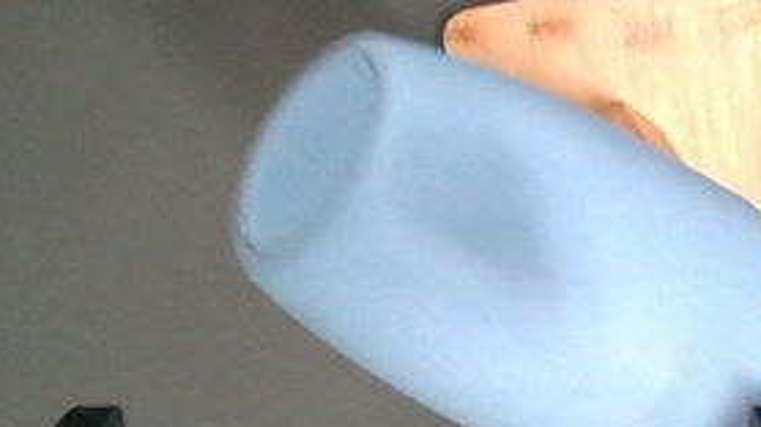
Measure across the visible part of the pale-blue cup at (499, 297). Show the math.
Real span ≈ 6.7 cm
Edges: (439, 415), (593, 119)
Span in pixels = sqrt((593 - 439)^2 + (415 - 119)^2) = 334 px
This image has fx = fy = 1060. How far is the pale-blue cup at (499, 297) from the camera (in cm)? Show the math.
Distance = focal length * real span / span in pixels = 1060 * 6.7 / 334 = 21.3 cm
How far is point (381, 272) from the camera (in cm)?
18.6
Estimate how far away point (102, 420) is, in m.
0.14
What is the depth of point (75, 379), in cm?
55.0
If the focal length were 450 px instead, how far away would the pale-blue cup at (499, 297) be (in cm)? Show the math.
Distance = focal length * real span / span in pixels = 450 * 6.7 / 334 = 9.0 cm
